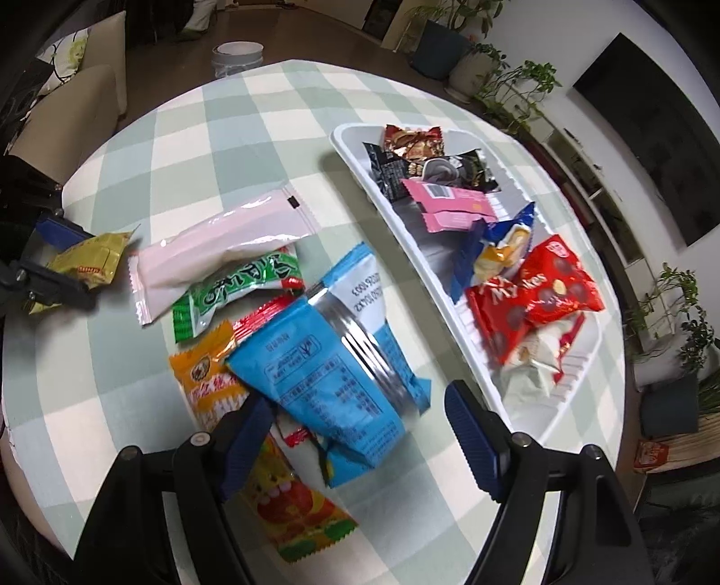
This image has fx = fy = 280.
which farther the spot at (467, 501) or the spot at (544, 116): the spot at (544, 116)
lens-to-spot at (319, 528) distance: 92 mm
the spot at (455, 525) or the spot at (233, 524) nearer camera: the spot at (233, 524)
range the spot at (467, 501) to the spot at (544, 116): 2124 mm
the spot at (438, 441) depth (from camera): 148 mm
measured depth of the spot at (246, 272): 127 mm
